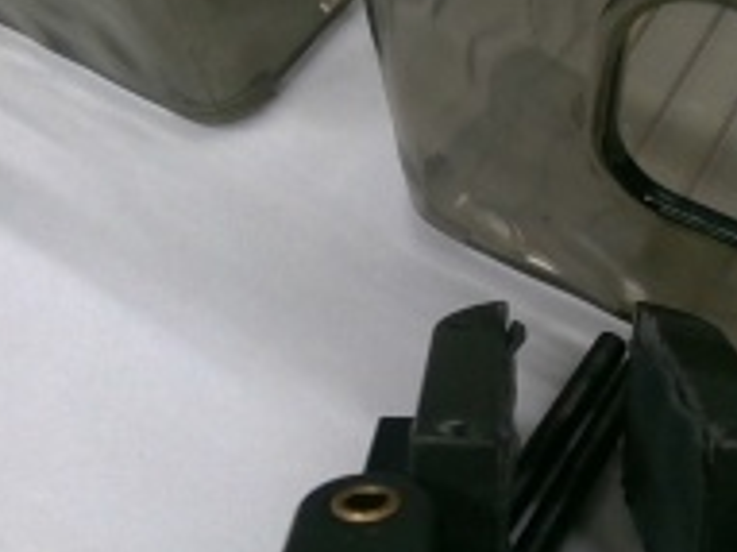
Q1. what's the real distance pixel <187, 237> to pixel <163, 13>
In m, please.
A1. Somewhere around 0.033 metres.

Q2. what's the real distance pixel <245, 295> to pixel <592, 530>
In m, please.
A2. Somewhere around 0.063 metres.

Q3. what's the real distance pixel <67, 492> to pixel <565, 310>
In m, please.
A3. Somewhere around 0.072 metres.

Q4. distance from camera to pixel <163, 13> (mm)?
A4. The depth is 125 millimetres.

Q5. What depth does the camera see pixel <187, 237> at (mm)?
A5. Approximately 135 millimetres.

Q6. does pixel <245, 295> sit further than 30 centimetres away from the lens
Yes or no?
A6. no

